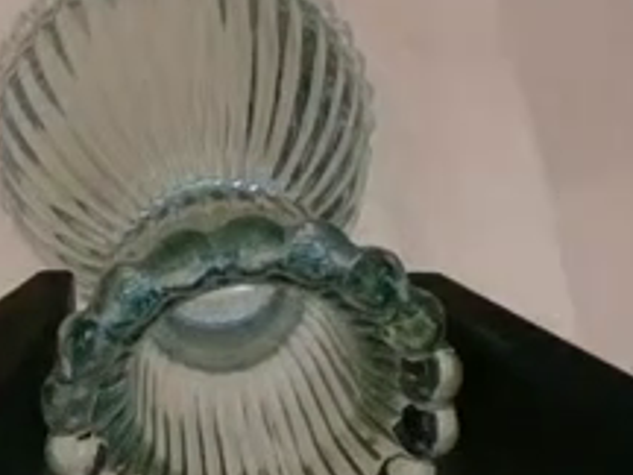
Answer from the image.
What is the direct line distance between the point at (575,294) and the point at (564,221)? Answer in centimeters. Leave out the unit.
2.2

What is the direct line distance between the point at (133,450) and the point at (528,162)? Answer in centimeters. Leave out the unit.
21.8

What is the direct line distance between the point at (57,148) and the point at (569,183)? Answer in centimeters. Leave out the unit.
19.3

Distance from camera: which is greater, the point at (133,450) or the point at (569,183)?
point at (569,183)

Which is nearer in depth, the point at (57,148) or the point at (564,221)?
point at (57,148)

How far away does the point at (528,162) sit from the point where this was shot? Answer in centimeters. Leave out the unit.
29.0

Depth reading at the point at (575,294)? Answer in centimeters. Leave out the unit.
30.1

Depth estimate for the point at (575,230), please. Answer in centimeters. Leave out the unit.
29.8

